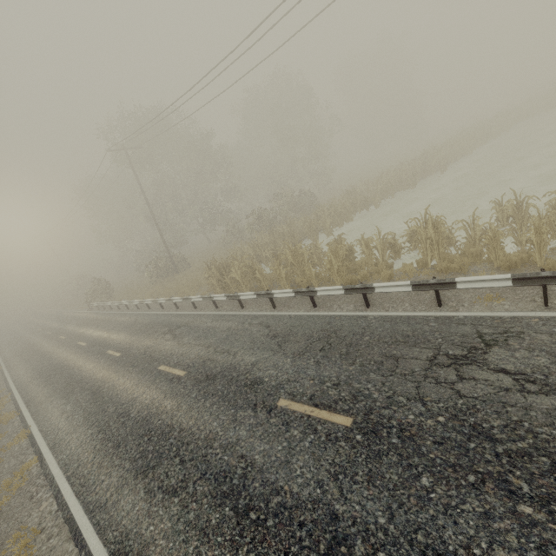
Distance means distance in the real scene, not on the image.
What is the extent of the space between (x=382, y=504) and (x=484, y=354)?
132 inches

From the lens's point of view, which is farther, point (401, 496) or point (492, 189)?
point (492, 189)

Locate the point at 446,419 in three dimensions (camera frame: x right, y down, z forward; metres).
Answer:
(2.68, 2.24, 4.40)

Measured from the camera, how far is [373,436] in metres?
4.61

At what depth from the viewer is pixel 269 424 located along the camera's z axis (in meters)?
5.71

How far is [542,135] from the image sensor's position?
22.8 metres

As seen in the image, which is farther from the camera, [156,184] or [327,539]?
[156,184]

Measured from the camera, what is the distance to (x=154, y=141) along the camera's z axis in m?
28.8

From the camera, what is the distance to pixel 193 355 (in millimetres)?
9867

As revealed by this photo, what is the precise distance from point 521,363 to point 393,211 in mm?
16839

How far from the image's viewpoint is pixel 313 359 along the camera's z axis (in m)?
7.08

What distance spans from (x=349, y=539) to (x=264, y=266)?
53.8 feet

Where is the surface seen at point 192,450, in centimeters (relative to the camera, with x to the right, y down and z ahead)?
(-183, 368, 593)

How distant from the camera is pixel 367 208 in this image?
70.6 ft

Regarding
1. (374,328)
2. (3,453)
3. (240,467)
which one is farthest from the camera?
(3,453)

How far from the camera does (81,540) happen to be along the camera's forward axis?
520 cm

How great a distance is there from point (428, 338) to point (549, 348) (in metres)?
1.94

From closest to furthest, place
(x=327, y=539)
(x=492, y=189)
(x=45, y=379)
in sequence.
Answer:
(x=327, y=539) → (x=45, y=379) → (x=492, y=189)

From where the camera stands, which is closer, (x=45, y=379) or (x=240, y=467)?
(x=240, y=467)

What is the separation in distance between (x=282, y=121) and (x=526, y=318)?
3489 cm

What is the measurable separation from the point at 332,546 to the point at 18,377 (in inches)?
818
